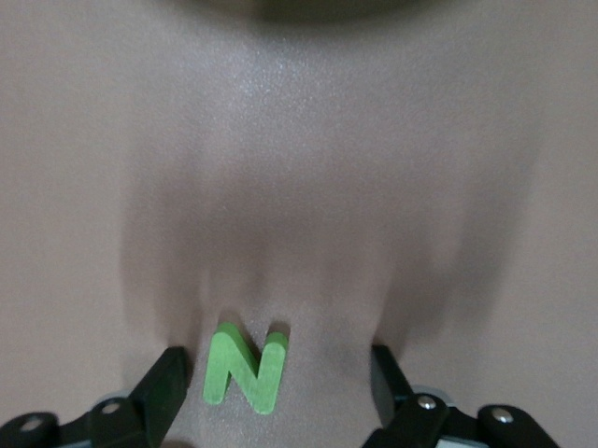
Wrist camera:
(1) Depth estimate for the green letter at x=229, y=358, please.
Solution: 14.1 centimetres
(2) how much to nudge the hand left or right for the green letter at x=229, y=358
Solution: left 1.7 centimetres
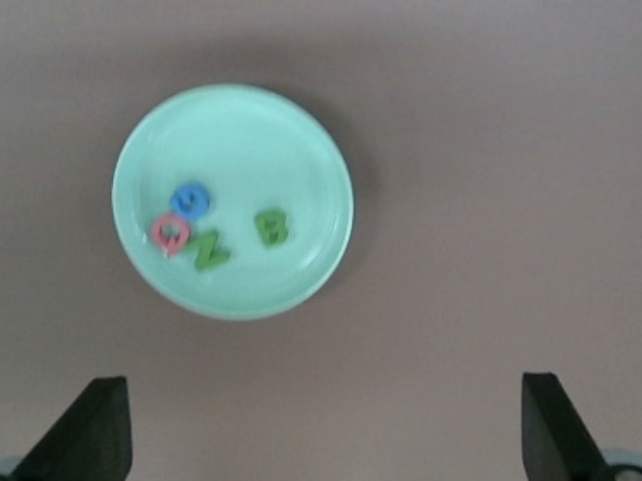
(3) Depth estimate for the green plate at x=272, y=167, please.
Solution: 55.9 centimetres
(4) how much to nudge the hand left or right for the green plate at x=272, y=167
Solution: left 6.7 centimetres
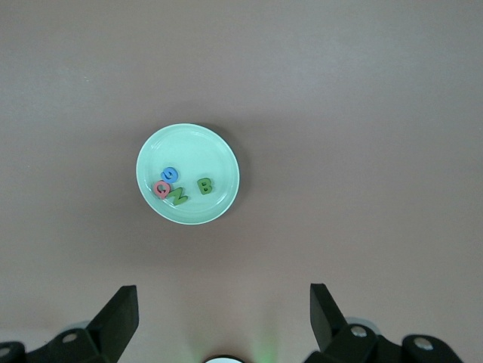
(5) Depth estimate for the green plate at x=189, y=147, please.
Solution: 56.1 centimetres
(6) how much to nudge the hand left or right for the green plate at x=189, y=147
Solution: left 8.9 centimetres
